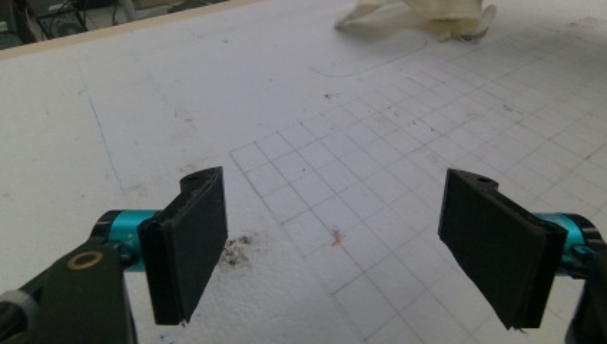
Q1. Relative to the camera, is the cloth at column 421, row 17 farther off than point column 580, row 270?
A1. Yes.

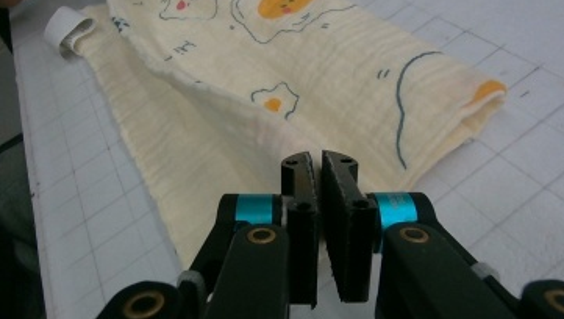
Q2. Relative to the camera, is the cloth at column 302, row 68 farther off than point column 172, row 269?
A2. Yes.

